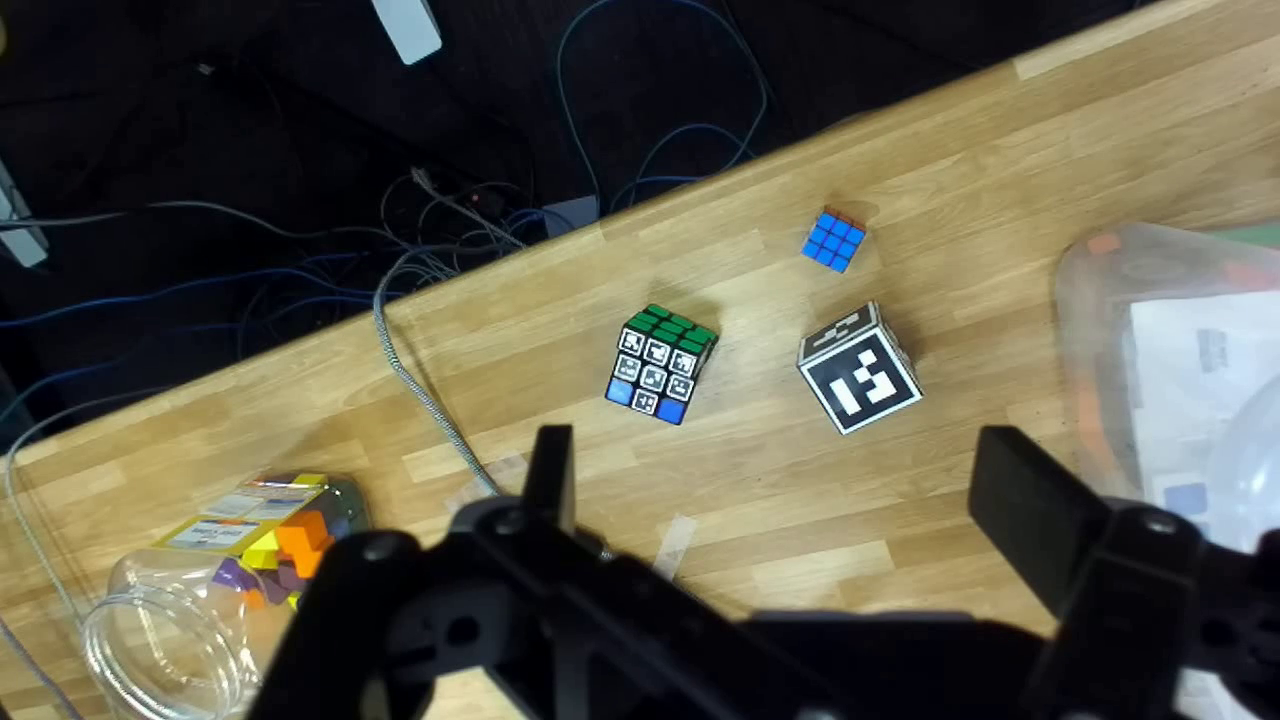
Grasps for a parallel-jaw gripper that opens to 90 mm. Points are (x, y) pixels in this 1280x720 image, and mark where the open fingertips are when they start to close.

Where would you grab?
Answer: [[796, 219], [868, 252]]

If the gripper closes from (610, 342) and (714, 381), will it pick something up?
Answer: Yes

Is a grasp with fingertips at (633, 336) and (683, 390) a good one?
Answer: No

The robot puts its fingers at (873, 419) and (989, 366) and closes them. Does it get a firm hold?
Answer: No

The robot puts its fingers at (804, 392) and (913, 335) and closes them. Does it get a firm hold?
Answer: Yes

